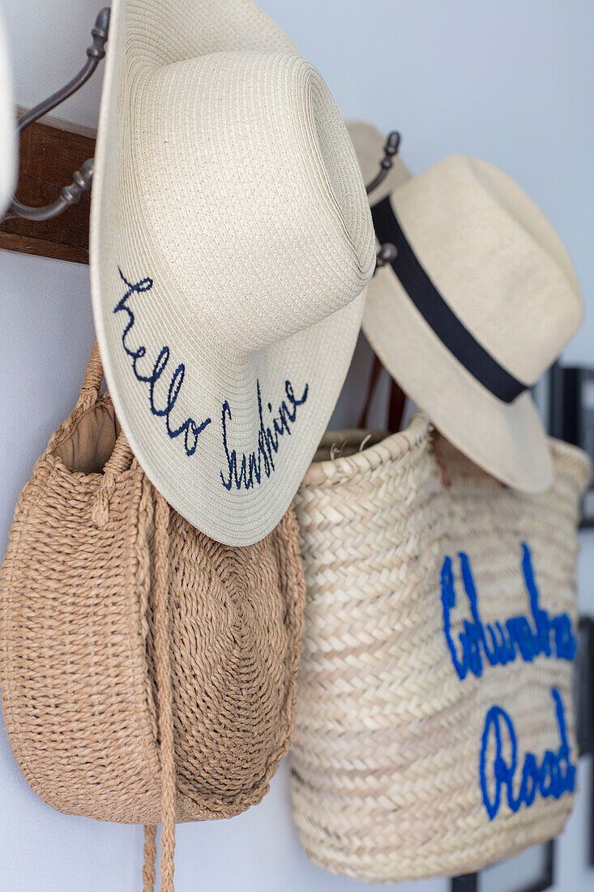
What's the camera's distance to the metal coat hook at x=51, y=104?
About 0.68 m
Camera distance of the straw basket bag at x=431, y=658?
About 0.92 m
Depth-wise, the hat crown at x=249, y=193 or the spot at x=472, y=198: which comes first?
The hat crown at x=249, y=193
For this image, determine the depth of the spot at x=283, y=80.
About 0.69 m
